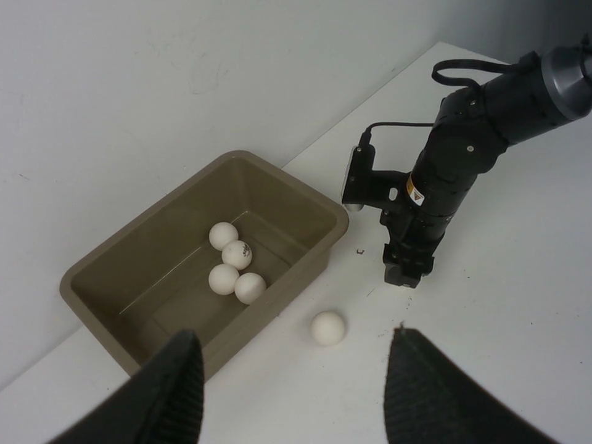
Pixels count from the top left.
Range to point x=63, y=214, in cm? 63.0 centimetres
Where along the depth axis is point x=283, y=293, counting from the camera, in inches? 24.1 inches
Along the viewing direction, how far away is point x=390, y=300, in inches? 26.6 inches
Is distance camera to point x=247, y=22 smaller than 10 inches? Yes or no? No
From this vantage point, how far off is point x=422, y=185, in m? 0.536 metres
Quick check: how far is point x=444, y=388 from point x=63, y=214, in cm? 61.4 centimetres
